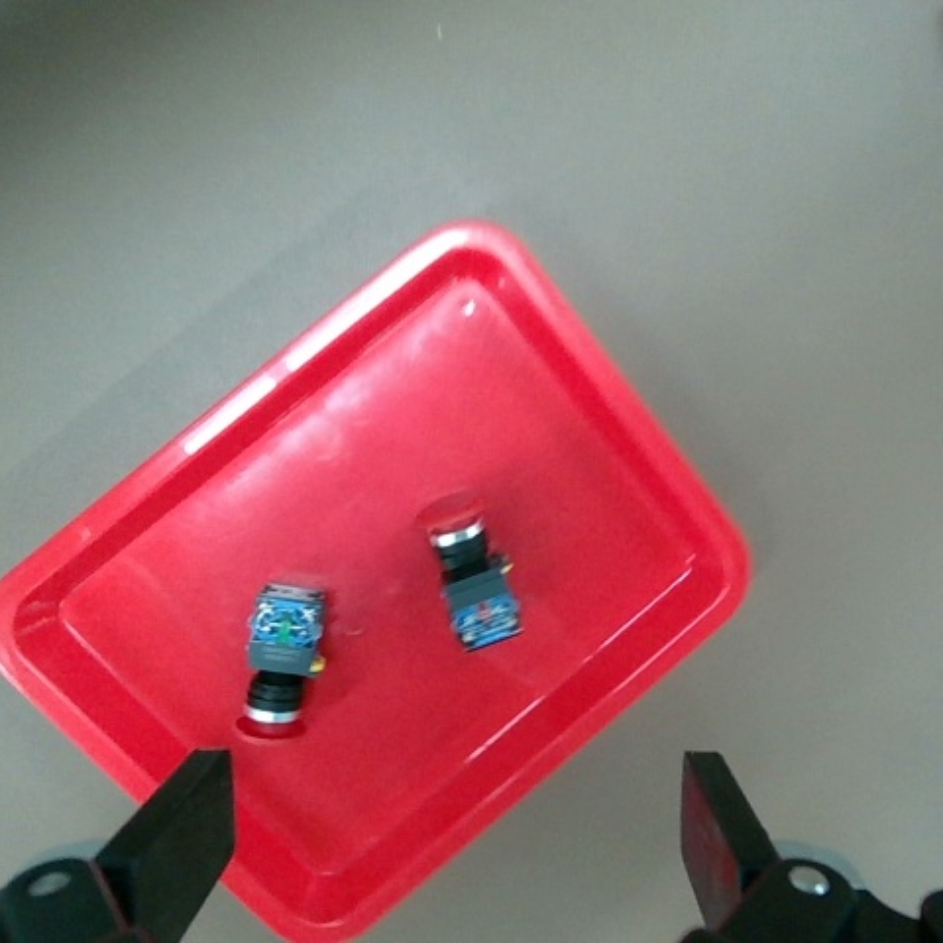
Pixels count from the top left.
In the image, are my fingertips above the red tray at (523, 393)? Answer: No
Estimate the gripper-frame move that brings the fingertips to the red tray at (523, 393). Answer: Right 1.8 cm, up 8.7 cm and forward 26.8 cm
